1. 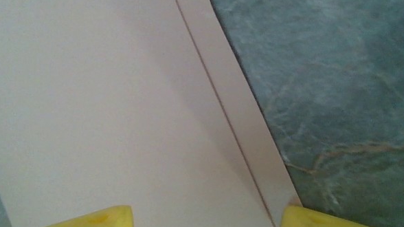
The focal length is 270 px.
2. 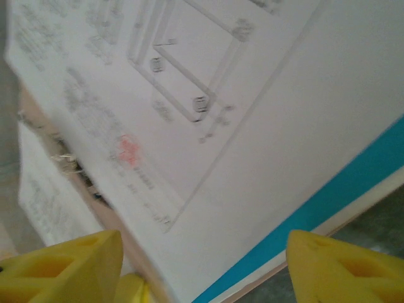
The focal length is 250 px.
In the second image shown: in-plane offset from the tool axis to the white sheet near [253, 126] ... 0.021 metres right, 0.033 metres up
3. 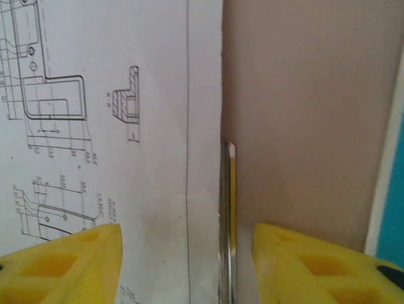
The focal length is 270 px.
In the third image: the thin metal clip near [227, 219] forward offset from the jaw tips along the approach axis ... 0.008 metres
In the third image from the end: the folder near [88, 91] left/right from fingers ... 0.063 metres left
